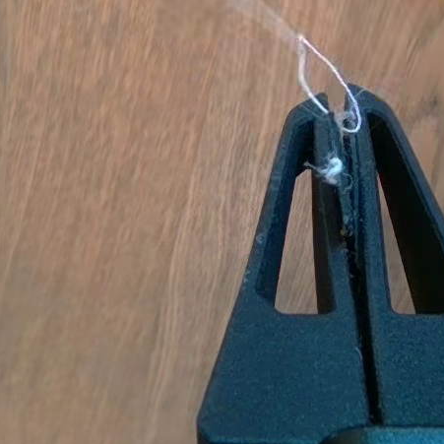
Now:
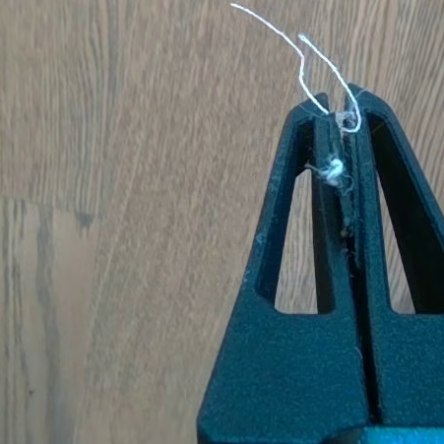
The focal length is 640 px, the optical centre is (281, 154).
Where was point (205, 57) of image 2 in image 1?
[110, 44]
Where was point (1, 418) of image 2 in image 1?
out of view
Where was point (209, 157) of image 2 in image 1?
[118, 151]
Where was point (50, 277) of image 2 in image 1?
out of view
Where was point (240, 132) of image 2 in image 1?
[153, 125]
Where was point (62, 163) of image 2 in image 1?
out of view
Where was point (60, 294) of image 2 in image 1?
out of view
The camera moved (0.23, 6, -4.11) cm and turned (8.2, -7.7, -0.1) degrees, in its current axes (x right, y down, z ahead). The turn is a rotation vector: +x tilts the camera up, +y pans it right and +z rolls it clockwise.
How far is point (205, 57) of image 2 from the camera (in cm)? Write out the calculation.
In image 1: (110, 44)
Lens distortion: small
With the camera's turn undone = (110, 44) rotated by (-8.2, 7.7, 0.1) degrees = (201, 138)
Shift in y = 138 - 57 = 81 px
Pixels from centre = 138 - 154 = -16 px
Depth = (focal length * move down - pixels from centre * move ahead) / shift = (640 * 6 - (-16) * (-4.11)) / 81 = (3840 - 65.76) / 81 = 3774.24 / 81 = 46.6 cm
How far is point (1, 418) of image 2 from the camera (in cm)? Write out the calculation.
In image 1: out of view, so can't triangulate
Depth ≈ 59.0 cm
